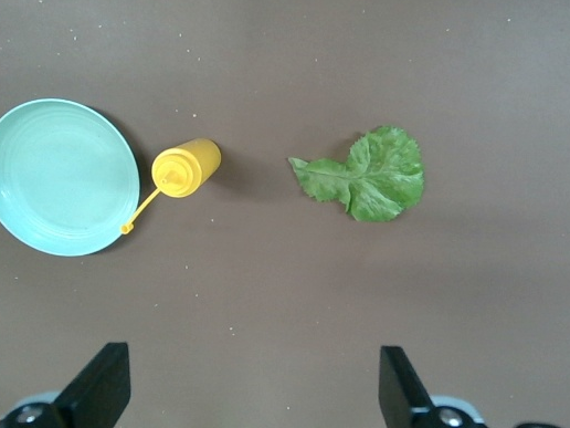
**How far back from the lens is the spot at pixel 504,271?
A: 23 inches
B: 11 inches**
A: 23 inches

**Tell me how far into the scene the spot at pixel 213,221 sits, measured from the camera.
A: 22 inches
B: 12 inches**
A: 22 inches

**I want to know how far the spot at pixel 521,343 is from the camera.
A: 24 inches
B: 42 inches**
A: 24 inches

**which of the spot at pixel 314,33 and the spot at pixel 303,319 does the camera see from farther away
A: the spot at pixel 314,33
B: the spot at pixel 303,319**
B: the spot at pixel 303,319

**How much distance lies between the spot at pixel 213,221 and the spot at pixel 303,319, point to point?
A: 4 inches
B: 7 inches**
B: 7 inches

